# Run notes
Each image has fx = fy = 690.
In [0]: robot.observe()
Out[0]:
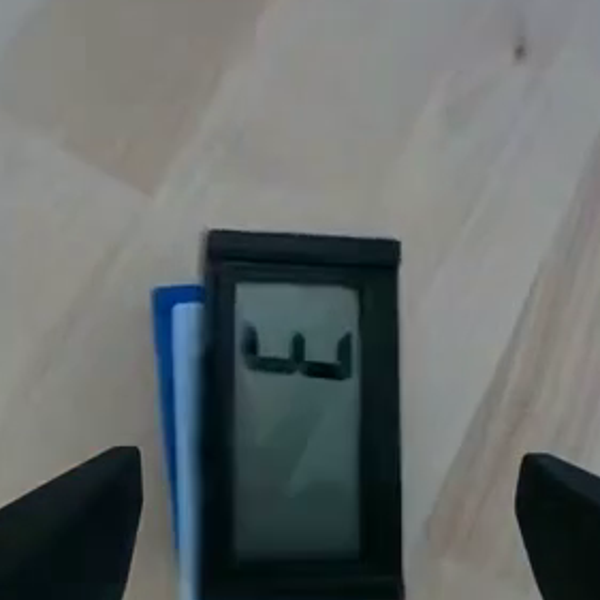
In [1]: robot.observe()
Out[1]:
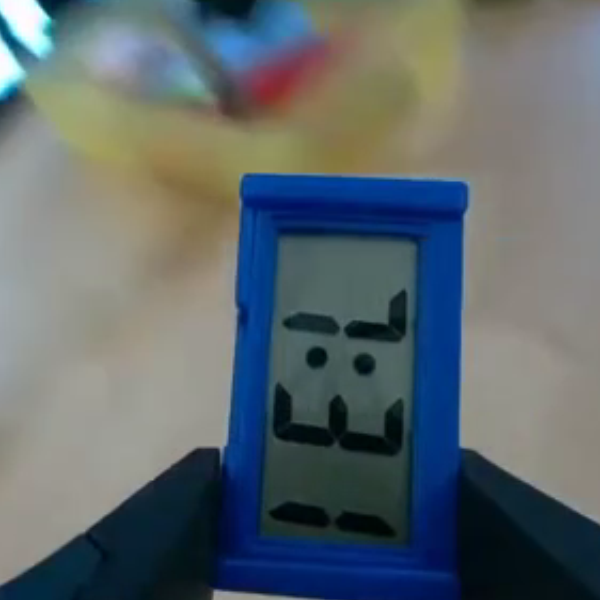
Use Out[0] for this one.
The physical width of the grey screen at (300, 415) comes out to 2.2cm.
